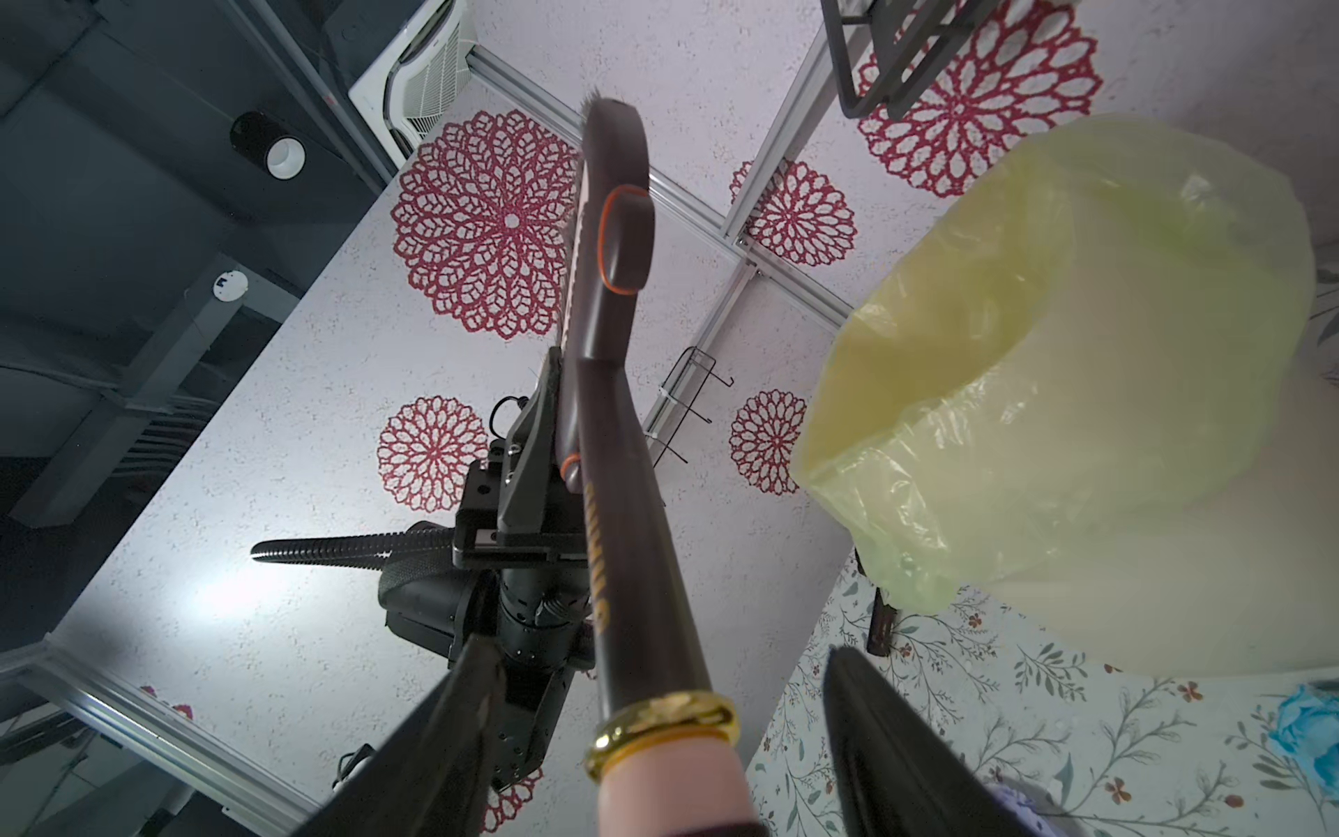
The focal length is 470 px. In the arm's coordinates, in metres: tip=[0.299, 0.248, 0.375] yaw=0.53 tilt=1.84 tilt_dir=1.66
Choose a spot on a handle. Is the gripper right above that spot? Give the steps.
Handle: pixel (637, 549)
Where the gripper would land: (659, 674)
Gap right in the image: about 0.015 m, ignoring height (the point only appears left of the landing spot because of the viewpoint)
Gap up in the image: about 0.008 m
Image right, in the arm's axes = (cos(yaw), sin(yaw)) = (cos(0.53), sin(0.53)) = (0.863, 0.506)
Image up, in the arm's axes = (-sin(yaw), cos(yaw)) = (-0.506, 0.863)
Move = gap right * image right + gap up * image up = 0.015 * (0.863, 0.506) + 0.008 * (-0.506, 0.863) = (0.009, 0.014) m
Target = tip + move = (0.299, 0.248) + (0.009, 0.014) = (0.308, 0.262) m
Distance to move = sqrt(0.009^2 + 0.014^2) = 0.017 m
Lined up (within 0.02 m)? 0.017 < 0.02, so yes
